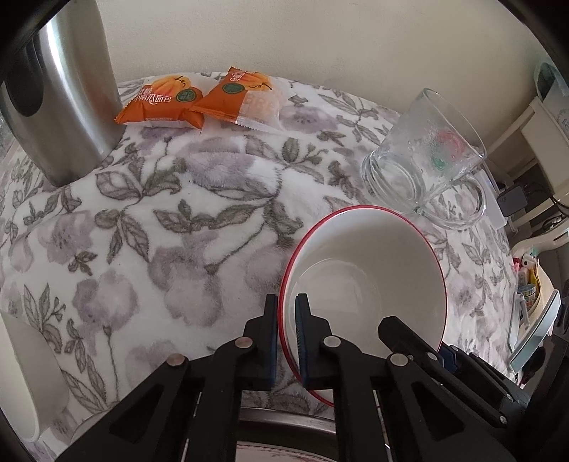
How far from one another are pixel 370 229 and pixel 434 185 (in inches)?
3.37

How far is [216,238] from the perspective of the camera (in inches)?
6.17

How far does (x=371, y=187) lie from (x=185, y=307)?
0.648ft

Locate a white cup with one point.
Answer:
(25, 377)

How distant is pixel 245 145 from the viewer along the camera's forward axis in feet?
0.607

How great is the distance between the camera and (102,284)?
0.124 metres

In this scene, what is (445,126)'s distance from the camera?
4.20 inches

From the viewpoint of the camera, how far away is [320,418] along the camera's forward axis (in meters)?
0.082

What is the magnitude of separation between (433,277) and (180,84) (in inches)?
11.04

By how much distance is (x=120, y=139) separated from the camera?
0.169m

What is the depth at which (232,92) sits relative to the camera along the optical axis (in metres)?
0.165

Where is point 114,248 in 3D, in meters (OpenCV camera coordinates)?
(-0.133, 0.003, 0.134)

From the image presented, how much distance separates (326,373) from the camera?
0.065m

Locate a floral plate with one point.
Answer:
(285, 453)

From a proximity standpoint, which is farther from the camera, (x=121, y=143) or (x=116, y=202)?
(x=121, y=143)

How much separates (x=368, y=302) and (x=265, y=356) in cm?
11.2

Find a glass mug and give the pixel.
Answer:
[427, 170]

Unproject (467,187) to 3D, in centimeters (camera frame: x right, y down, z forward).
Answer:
(32.6, -10.1, 27.4)

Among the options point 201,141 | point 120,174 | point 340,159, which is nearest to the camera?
point 120,174

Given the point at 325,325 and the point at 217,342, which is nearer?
the point at 325,325

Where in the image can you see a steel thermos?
[57,92]
